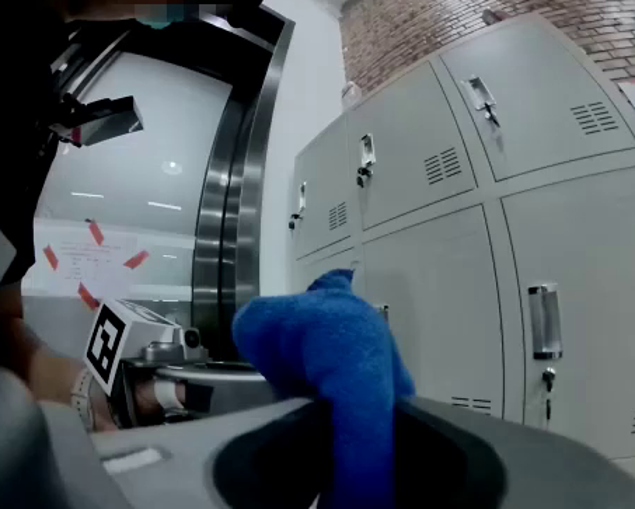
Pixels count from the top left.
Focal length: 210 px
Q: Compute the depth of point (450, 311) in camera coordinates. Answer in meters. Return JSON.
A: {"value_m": 0.289}
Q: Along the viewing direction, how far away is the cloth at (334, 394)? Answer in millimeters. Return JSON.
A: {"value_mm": 77}
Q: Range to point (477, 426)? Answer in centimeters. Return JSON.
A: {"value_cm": 4.2}
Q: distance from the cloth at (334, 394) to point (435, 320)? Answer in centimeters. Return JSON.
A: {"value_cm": 30.4}
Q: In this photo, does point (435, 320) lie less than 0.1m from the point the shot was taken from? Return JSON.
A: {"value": false}
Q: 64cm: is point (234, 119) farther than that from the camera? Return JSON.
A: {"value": true}
